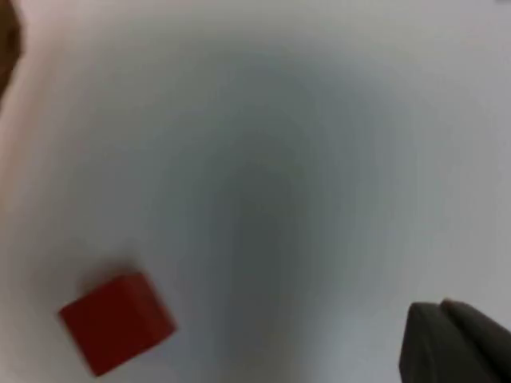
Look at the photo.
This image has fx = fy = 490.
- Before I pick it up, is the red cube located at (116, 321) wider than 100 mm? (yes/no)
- no
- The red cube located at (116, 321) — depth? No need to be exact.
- I'd estimate 12 in.
